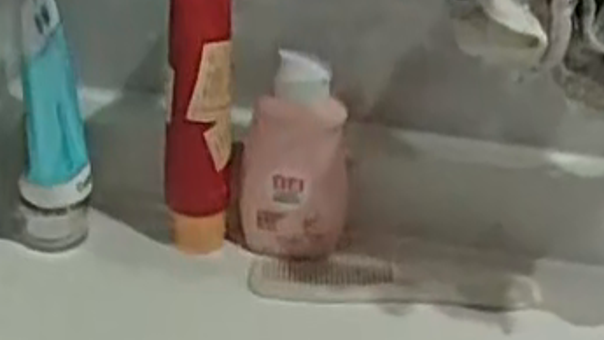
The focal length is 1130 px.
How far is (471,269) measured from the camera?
60.2 cm

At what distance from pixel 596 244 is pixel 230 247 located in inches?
7.80

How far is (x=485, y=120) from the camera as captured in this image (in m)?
0.619

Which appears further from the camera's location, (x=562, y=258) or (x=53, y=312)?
(x=562, y=258)

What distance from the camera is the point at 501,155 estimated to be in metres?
0.614

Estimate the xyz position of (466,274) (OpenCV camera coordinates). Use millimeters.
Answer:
(88, 56, 602)

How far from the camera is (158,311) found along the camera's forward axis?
1.817 feet

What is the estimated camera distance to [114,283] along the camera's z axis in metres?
0.571

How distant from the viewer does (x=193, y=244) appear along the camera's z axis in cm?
60.6

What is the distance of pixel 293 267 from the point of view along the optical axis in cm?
59.8

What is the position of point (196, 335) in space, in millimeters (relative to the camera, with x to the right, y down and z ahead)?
(-50, 80, 545)

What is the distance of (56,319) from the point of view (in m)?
0.538

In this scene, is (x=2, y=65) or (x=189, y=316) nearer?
(x=189, y=316)

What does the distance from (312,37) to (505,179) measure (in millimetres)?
129

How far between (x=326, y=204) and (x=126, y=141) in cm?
12.1

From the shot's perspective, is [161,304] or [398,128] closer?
[161,304]

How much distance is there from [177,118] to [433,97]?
0.464 feet

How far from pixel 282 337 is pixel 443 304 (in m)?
0.091

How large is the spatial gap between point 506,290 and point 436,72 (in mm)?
121

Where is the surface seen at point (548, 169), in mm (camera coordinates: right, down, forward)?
(134, 0, 607)

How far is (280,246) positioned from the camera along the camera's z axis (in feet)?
1.966
